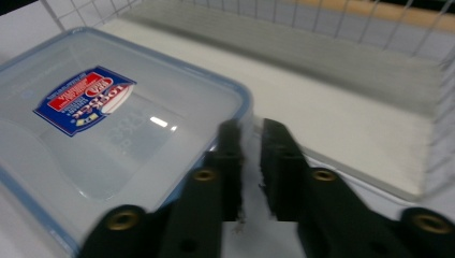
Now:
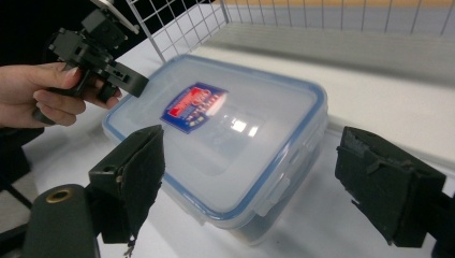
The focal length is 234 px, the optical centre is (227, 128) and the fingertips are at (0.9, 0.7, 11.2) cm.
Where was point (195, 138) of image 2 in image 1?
[84, 141]
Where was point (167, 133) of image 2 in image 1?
[41, 135]
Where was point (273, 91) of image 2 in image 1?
[194, 86]
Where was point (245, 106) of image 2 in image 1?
[160, 101]
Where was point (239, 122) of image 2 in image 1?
[153, 118]
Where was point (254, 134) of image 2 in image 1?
[171, 134]
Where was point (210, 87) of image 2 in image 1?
[114, 75]
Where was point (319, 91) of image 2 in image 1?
[245, 93]
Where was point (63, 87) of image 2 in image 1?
out of view
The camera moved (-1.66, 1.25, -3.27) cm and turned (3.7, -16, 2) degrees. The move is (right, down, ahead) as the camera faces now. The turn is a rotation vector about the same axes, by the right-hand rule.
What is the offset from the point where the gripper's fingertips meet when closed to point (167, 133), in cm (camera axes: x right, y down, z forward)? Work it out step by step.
In image 1: (41, 135)
Lens distortion: small
Without the rotation = (41, 135) rotated by (-3.7, 16, -2) degrees = (130, 153)
Parallax in x = 130 - 167 = -37 px
Pixels from centre = 130 - 227 = -97 px
Depth = (focal length × move right - pixels from centre × move ahead) / parallax = (234 × (-1.66) - (-97) × (-3.27)) / (-37) = (-388.44 - 317.19) / (-37) = -705.63 / (-37) = 19.1 cm
Right of the camera = (x - centre x) × depth / focal length = (167 - 227) × 19.1 / 234 = -4.9 cm
Down from the camera = (y - centre y) × depth / focal length = (133 - 128) × 19.1 / 234 = 0.4 cm
Offset = (right, down, depth) - fingertips = (-4.9, 0.4, 19.1) - (0.9, 0.7, 11.2) = (-5.8, -0.3, 7.9) cm
Between the fingers? no
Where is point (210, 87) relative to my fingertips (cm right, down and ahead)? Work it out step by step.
In image 1: (114, 75)
Lens distortion: small
Without the rotation = (114, 75) rotated by (-3.7, 16, -2) degrees = (186, 97)
Parallax in x = 186 - 210 = -24 px
Pixels from centre = 186 - 227 = -41 px
Depth = (focal length × move right - pixels from centre × move ahead) / parallax = (234 × (-1.66) - (-41) × (-3.27)) / (-24) = (-388.44 - 134.07) / (-24) = -522.51 / (-24) = 21.8 cm
Right of the camera = (x - centre x) × depth / focal length = (210 - 227) × 21.8 / 234 = -1.6 cm
Down from the camera = (y - centre y) × depth / focal length = (87 - 128) × 21.8 / 234 = -3.8 cm
Offset = (right, down, depth) - fingertips = (-1.6, -3.8, 21.8) - (0.9, 0.7, 11.2) = (-2.5, -4.5, 10.6) cm
Between the fingers? no
